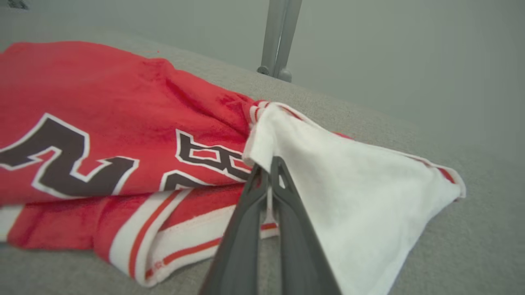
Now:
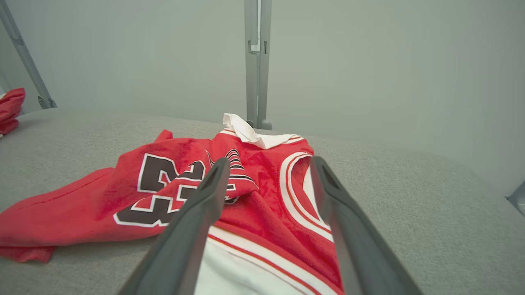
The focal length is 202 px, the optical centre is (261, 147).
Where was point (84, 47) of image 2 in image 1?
out of view
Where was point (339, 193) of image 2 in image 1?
on the gripper
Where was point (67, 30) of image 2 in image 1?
out of view
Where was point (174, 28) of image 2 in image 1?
out of view
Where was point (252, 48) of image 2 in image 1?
out of view
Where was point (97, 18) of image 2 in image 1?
out of view
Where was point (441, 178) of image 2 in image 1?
out of view
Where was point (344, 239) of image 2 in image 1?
on the gripper
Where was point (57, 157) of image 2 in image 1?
out of view
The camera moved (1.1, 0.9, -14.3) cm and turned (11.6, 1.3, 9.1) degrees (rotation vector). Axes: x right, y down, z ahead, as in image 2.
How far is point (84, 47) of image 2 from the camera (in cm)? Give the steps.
Match in image 1: out of view, so can't triangulate
Estimated depth ≈ 68.0 cm
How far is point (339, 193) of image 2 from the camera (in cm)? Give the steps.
Match in image 1: it moves with the camera, so can't triangulate
Estimated depth ≈ 8.2 cm
